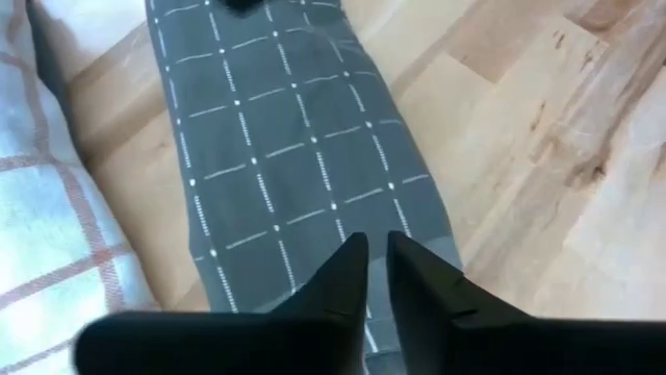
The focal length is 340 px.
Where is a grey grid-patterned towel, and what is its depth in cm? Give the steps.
Location: (304, 168)
Endpoints: (186, 191), (415, 148)
Size in the image = √((415 - 186)² + (191 - 148)²) = 233 px
True size ≈ 12.7 cm
Depth = focal length · true size / size in the image = 340 · 12.7 / 233 = 18.5 cm
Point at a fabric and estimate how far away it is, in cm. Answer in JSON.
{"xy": [73, 279], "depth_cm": 15.5}
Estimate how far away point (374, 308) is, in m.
0.158
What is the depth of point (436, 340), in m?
0.062
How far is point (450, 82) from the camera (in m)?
0.238
